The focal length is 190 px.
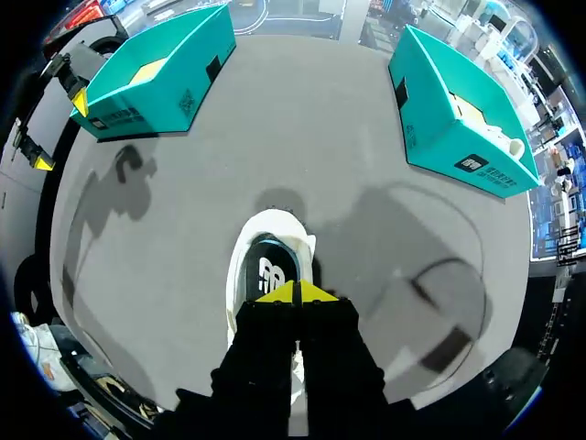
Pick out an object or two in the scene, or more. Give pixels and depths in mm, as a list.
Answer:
- dark insole (271, 268): 185 mm
- shoe (274, 220): 157 mm

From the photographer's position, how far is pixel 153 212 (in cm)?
26.8

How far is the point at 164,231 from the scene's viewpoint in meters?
0.263

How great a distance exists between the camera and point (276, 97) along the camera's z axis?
0.314 metres

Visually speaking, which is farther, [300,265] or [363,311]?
[363,311]

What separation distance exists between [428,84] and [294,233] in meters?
0.302

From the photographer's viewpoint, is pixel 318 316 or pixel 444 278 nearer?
pixel 318 316

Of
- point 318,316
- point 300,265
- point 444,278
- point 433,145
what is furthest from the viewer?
point 444,278

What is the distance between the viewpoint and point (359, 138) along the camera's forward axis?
0.979ft

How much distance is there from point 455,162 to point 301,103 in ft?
0.957

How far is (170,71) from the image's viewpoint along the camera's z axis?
188mm

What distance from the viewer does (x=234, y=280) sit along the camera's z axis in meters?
0.171

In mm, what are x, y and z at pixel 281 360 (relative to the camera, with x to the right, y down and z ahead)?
(-5, 53, 55)

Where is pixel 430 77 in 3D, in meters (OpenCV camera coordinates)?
(0.208, -0.206, 0.188)

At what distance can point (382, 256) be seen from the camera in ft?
0.855

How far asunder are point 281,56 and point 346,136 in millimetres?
264

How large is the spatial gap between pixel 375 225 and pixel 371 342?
18.4 centimetres

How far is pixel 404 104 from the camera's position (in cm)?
28.9
